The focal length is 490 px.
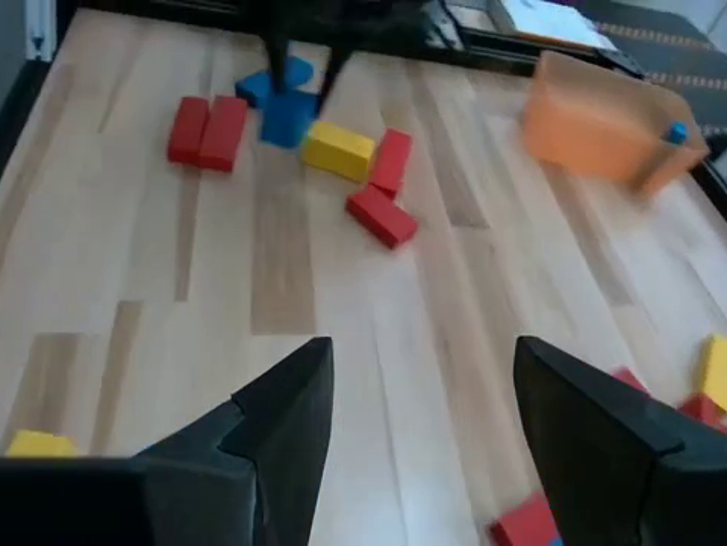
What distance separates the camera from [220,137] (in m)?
0.431

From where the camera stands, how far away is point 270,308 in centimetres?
35.4

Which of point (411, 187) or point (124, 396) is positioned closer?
point (124, 396)

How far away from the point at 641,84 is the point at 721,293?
0.269 meters

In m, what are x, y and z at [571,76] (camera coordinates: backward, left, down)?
(-0.590, -0.254, -0.239)

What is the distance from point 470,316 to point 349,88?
307 millimetres

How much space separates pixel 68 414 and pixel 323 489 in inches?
5.97

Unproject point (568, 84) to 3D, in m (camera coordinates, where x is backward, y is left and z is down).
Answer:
(-0.595, -0.252, -0.232)

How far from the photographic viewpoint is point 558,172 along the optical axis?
21.38 inches

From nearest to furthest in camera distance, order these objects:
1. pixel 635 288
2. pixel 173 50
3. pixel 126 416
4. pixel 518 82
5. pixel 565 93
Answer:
1. pixel 126 416
2. pixel 635 288
3. pixel 173 50
4. pixel 565 93
5. pixel 518 82

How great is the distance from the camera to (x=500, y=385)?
1.173 feet

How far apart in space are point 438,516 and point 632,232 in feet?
1.218

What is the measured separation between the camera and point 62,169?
39.0 cm

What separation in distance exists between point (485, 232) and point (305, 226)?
0.550ft

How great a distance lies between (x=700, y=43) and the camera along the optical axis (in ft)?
10.935

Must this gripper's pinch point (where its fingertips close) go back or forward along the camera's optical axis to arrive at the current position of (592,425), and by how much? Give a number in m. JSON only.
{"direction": "back", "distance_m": 0.036}

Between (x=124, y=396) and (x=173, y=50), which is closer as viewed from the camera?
(x=124, y=396)

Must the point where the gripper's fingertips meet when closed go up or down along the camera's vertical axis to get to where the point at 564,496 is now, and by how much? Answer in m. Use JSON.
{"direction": "down", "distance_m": 0.020}

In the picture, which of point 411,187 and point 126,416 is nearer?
point 126,416

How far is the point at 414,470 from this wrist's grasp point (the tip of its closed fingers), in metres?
0.224

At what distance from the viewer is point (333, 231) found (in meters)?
0.414

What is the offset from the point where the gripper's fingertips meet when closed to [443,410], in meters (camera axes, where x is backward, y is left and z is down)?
(-0.227, -0.041, 0.075)

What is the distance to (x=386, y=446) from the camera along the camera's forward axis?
31.1 centimetres

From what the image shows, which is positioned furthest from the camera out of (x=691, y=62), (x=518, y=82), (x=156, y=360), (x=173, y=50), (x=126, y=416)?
(x=691, y=62)

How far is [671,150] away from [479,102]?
0.721 ft

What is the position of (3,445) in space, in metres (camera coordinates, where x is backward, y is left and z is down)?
(-0.265, 0.193, 0.092)

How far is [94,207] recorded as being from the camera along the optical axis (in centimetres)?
37.4
